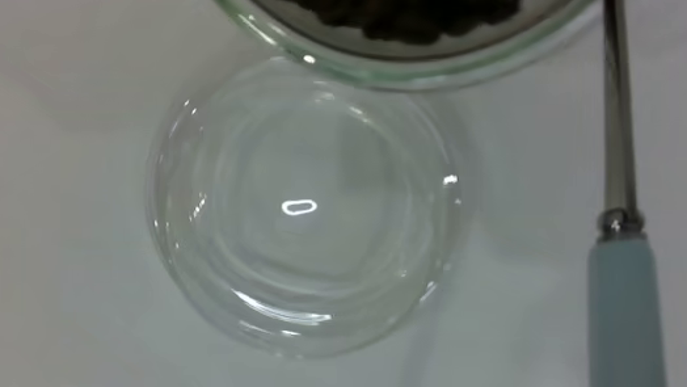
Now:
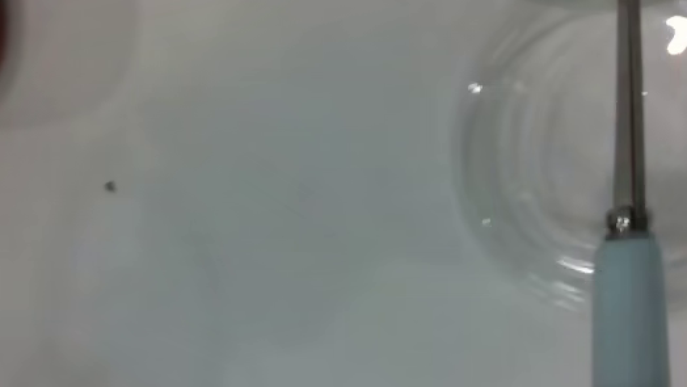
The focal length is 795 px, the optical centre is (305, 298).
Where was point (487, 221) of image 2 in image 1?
[177, 253]
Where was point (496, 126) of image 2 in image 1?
[187, 169]
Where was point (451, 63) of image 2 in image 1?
[144, 104]
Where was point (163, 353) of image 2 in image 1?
out of view
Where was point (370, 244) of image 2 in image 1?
[59, 266]
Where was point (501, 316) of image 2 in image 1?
[189, 338]
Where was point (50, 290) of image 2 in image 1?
out of view
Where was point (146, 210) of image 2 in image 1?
out of view
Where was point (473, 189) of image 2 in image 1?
[165, 223]
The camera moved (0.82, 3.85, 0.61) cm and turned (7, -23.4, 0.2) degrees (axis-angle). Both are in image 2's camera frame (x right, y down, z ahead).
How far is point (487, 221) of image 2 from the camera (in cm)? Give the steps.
Match in image 1: (177, 253)
Lens distortion: small
With the camera's turn undone = (177, 253) rotated by (-7, 23.4, -0.2) degrees = (507, 352)
Shift in y = 352 - 221 = 131 px
Pixels from centre = 352 - 298 = 54 px
Depth = (focal length · move down - pixels from centre · move ahead) / shift = (795 · 3.85 - 54 · 0.61) / 131 = (3060.75 - 32.94) / 131 = 3027.81 / 131 = 23.1 cm
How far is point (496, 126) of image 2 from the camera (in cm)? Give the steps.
Match in image 1: (187, 169)
Lens distortion: small
With the camera's turn undone = (187, 169) rotated by (-7, 23.4, -0.2) degrees = (517, 267)
Shift in y = 267 - 126 = 141 px
Pixels from centre = 267 - 298 = -31 px
Depth = (focal length · move down - pixels from centre · move ahead) / shift = (795 · 3.85 - (-31) · 0.61) / 141 = (3060.75 - (-18.91)) / 141 = 3079.66 / 141 = 21.8 cm
